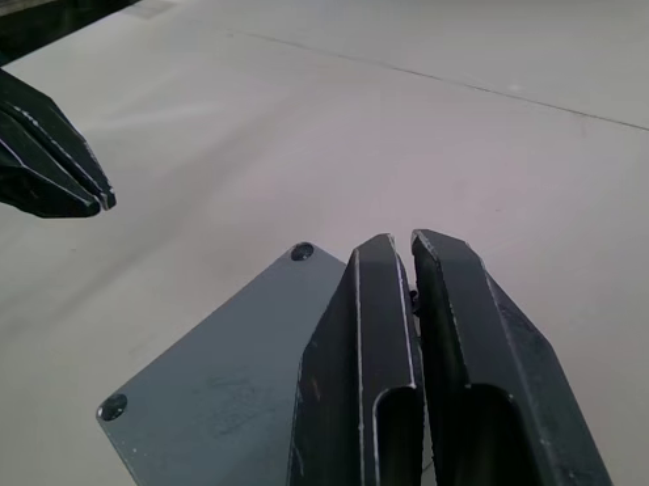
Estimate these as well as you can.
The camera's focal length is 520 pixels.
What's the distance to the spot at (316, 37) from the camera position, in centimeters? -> 42.1 cm
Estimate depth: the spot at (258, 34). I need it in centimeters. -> 46.1 cm
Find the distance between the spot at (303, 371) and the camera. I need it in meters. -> 0.066 m
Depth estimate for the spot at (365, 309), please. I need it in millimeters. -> 68 mm
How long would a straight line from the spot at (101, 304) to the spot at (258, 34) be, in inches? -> 11.9 in
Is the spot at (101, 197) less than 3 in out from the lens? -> no
